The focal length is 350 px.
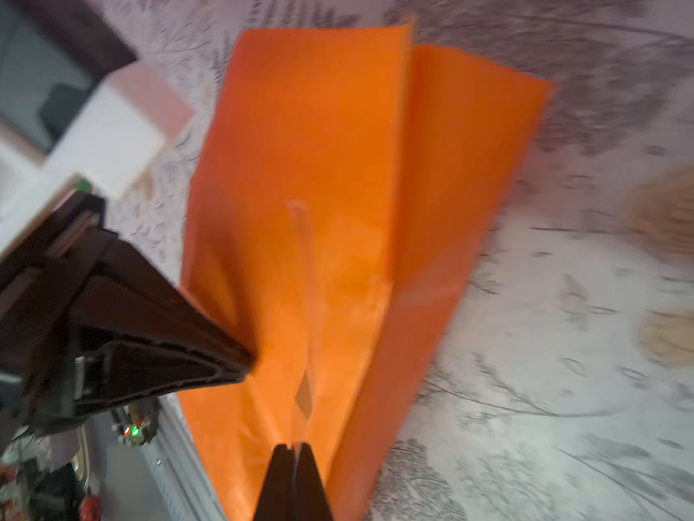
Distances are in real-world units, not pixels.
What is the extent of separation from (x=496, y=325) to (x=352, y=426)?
3.28 inches

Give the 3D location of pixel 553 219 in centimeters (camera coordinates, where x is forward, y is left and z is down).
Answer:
(15.5, -8.1, -1.5)

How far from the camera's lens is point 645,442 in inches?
5.63

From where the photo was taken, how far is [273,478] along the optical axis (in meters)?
0.077

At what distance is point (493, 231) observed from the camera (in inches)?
6.65

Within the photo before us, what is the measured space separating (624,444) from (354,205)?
13.3cm

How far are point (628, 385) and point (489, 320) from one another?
4.9 centimetres

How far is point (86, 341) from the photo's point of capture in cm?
11.4

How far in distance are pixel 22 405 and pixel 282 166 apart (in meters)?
0.114

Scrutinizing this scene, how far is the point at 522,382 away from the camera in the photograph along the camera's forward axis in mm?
166

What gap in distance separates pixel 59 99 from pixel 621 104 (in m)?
0.181

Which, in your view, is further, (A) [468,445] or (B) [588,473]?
(A) [468,445]

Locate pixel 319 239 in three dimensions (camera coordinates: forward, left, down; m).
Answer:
(0.125, 0.011, -0.007)

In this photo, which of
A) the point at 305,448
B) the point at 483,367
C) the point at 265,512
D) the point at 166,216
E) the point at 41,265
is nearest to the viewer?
the point at 265,512

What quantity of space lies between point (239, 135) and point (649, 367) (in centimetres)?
17.9

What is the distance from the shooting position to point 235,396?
169 mm

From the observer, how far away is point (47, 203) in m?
0.086

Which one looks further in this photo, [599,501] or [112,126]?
[599,501]

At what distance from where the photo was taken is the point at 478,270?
6.84 inches

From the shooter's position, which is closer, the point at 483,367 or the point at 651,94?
the point at 651,94

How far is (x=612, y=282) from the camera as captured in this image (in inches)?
5.75

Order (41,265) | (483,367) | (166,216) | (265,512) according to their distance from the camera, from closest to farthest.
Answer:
(265,512) → (41,265) → (483,367) → (166,216)

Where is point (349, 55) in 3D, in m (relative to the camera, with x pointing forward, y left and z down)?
(0.114, 0.000, -0.061)
